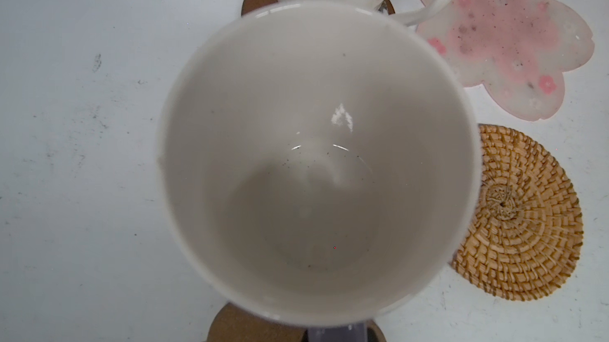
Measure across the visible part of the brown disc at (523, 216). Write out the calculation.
Real span ≈ 10.2 cm
Edge pixels: (507, 298), (539, 144)
Span in pixels = √((539 - 507)² + (298 - 144)²) = 157 px
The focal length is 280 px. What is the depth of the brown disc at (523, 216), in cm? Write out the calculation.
Distance from the camera = focal length · real span / span in pixels = 280 · 10.2 / 157 = 18.2 cm
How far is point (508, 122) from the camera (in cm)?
20.2
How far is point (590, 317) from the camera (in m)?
0.17
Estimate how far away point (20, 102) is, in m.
0.17
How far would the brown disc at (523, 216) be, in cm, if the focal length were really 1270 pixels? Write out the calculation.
Distance from the camera = focal length · real span / span in pixels = 1270 · 10.2 / 157 = 82.5 cm
